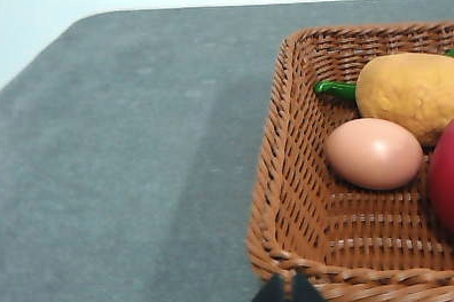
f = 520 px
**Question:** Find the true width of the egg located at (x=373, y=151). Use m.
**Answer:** About 0.058 meters

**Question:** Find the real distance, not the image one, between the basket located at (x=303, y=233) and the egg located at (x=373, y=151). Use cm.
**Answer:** About 7.2 centimeters

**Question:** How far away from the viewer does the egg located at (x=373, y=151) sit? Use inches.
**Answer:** About 12.1 inches

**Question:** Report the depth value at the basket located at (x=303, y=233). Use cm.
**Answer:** About 26.8 centimeters

